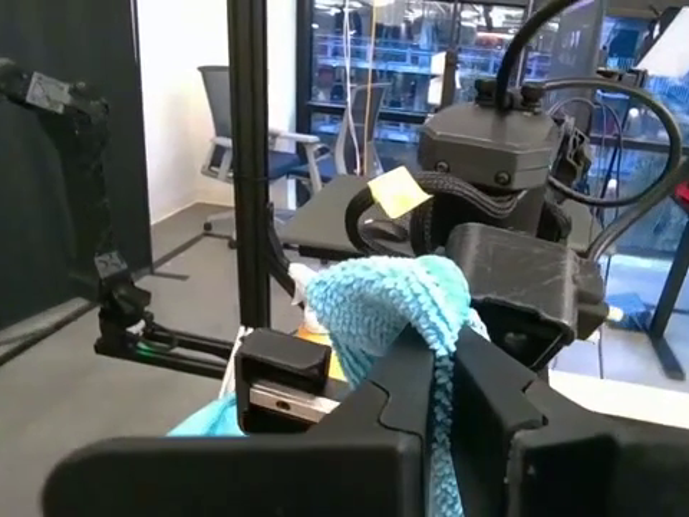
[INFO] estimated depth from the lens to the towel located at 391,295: 0.10 meters
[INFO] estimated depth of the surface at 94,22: 2.16 meters
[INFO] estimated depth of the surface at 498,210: 0.20 meters
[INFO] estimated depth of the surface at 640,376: 2.12 meters
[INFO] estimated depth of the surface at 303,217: 1.26 meters
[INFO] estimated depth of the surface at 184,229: 3.66 meters
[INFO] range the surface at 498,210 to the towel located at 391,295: 0.13 meters
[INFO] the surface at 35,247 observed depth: 2.25 meters
